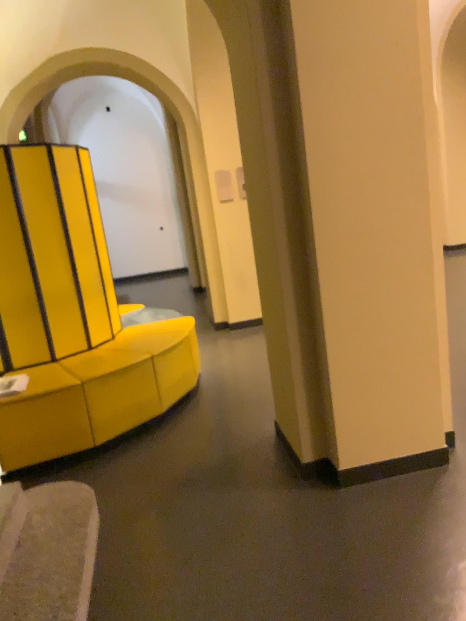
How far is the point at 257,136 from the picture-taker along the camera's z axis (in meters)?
2.39

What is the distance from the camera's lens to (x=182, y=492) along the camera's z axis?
8.55 feet

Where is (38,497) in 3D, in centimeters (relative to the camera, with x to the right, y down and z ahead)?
(-91, 92, 247)

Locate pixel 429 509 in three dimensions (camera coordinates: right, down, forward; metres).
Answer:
(0.84, 0.88, 2.23)

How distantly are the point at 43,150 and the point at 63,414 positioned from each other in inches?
67.2

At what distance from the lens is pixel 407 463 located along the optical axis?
253 centimetres

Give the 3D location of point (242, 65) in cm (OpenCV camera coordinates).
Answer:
(5, -110, 241)

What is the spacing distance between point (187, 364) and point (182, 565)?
1787mm

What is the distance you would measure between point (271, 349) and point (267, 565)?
1.15 m

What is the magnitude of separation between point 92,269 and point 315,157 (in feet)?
7.12

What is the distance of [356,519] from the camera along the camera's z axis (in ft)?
7.31

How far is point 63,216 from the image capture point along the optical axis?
11.7 feet

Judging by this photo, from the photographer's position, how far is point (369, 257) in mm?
2309

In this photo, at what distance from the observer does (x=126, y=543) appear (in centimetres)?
228

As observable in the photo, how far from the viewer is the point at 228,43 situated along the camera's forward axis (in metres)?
2.39

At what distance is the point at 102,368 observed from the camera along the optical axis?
3.20 meters

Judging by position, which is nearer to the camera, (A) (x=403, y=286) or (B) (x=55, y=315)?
(A) (x=403, y=286)

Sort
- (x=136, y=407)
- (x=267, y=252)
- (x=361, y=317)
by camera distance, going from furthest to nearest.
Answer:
(x=136, y=407), (x=267, y=252), (x=361, y=317)

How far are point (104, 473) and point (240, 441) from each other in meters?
0.79

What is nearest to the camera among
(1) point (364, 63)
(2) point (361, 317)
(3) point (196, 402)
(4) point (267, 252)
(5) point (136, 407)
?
(1) point (364, 63)

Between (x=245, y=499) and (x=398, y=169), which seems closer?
(x=398, y=169)

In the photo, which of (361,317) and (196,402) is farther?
(196,402)

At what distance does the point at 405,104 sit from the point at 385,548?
1816 mm
